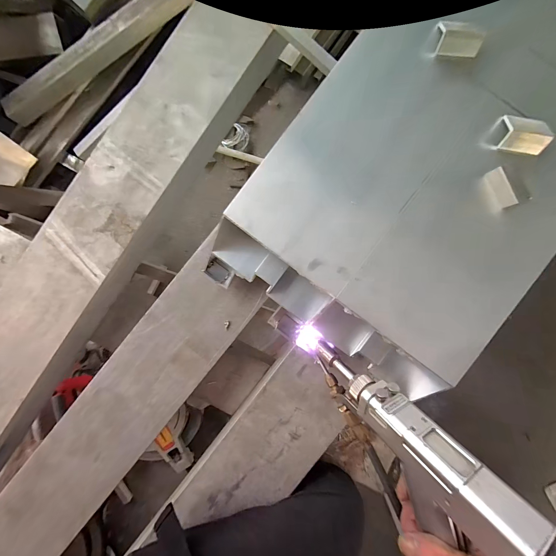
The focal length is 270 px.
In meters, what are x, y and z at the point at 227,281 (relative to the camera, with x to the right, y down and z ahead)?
(-0.068, 0.005, 0.362)

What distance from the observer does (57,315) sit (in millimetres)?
387

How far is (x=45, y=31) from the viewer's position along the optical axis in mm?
955

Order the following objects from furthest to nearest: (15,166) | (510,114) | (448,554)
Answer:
(15,166) > (510,114) > (448,554)

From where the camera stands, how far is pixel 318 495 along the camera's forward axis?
0.38 meters

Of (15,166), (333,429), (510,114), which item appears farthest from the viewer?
(15,166)

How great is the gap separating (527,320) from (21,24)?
100.78 inches

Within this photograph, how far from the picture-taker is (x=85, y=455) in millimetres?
382

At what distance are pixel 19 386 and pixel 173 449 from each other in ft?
2.41

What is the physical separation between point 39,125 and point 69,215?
95.9cm

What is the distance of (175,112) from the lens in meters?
0.39

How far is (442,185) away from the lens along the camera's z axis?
289mm

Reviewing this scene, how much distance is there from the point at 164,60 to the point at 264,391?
487 millimetres

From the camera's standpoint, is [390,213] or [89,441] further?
[89,441]

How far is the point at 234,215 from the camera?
0.965ft

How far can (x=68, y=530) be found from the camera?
381mm

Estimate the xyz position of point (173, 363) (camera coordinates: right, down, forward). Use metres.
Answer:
(-0.147, 0.121, 0.384)

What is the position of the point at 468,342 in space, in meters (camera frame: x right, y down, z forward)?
(0.199, 0.067, 0.285)

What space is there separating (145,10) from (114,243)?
1.04m

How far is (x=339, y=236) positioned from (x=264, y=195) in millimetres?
92

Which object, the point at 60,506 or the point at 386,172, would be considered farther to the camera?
the point at 60,506

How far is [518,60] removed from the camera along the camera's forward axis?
285 mm

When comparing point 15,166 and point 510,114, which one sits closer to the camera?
point 510,114
